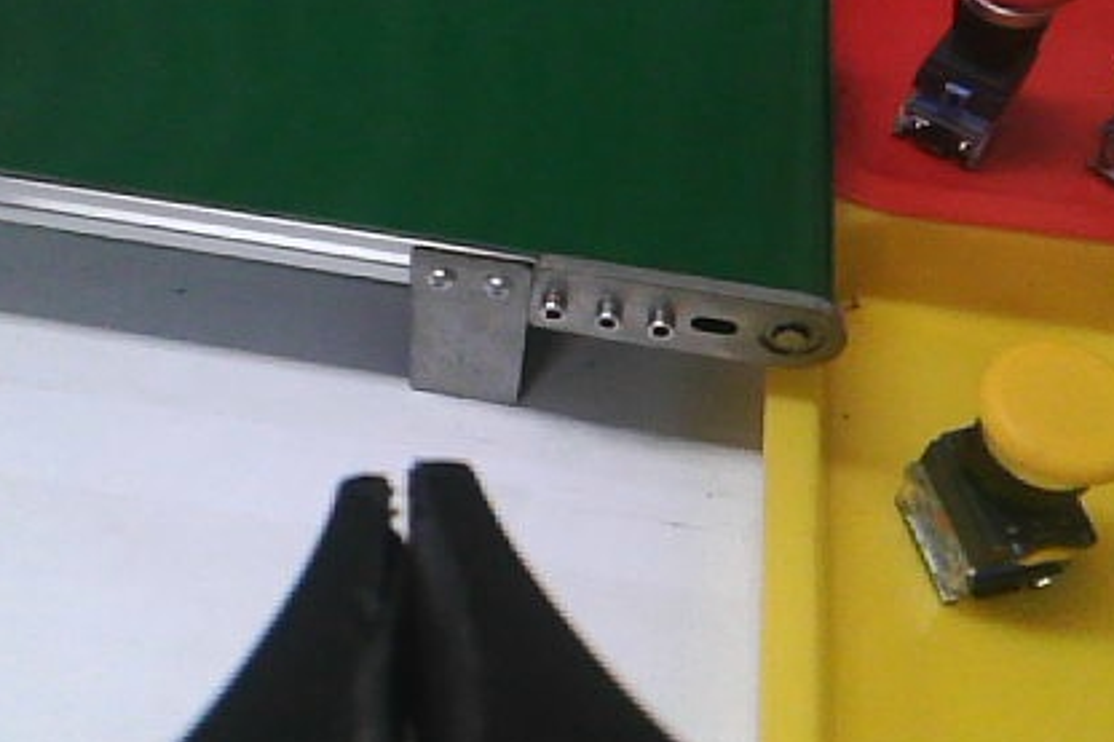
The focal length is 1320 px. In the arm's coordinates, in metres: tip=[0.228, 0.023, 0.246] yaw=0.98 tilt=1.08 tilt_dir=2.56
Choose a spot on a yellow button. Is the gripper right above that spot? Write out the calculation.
Yellow button: pixel (1059, 411)
Where the gripper would land: below the image
Gap right in the image ≈ 0.144 m
Gap up in the image ≈ 0.115 m
Image right, in the arm's axes = (cos(yaw), sin(yaw)) = (cos(0.98), sin(0.98)) = (0.557, 0.830)
Image up, in the arm's axes = (-sin(yaw), cos(yaw)) = (-0.830, 0.557)
Move = gap right × image right + gap up × image up = 0.144 × (0.557, 0.830) + 0.115 × (-0.830, 0.557) = (-0.015, 0.184) m
Target = tip + move = (0.228, 0.023) + (-0.015, 0.184) = (0.213, 0.207) m
Distance to move = √((-0.015)² + 0.184²) = 0.185 m
Lined up (within 0.02 m)? 0.185 ≥ 0.02, so no
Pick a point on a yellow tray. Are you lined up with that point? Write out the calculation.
Yellow tray: pixel (1059, 737)
Where the gripper would land: below the image
Gap right in the image ≈ 0.154 m
Gap up in the image ≈ 0.068 m
Image right, in the arm's axes = (cos(yaw), sin(yaw)) = (cos(0.98), sin(0.98)) = (0.557, 0.830)
Image up, in the arm's axes = (-sin(yaw), cos(yaw)) = (-0.830, 0.557)
Move = gap right × image right + gap up × image up = 0.154 × (0.557, 0.830) + 0.068 × (-0.830, 0.557) = (0.029, 0.166) m
Target = tip + move = (0.228, 0.023) + (0.029, 0.166) = (0.257, 0.189) m
Distance to move = √(0.029² + 0.166²) = 0.169 m
Lined up (within 0.02 m)? 0.169 ≥ 0.02, so no
